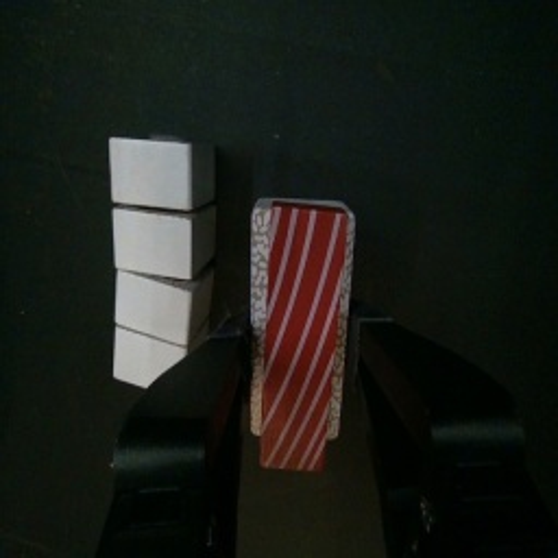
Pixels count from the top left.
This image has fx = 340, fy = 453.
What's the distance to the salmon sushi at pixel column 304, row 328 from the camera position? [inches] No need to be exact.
5 inches.
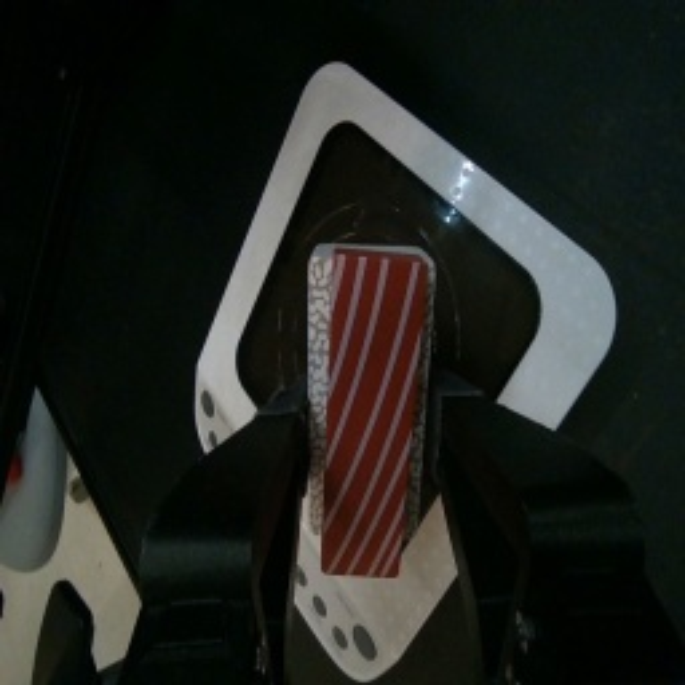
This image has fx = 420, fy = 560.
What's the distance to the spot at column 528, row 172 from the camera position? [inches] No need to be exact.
7 inches.
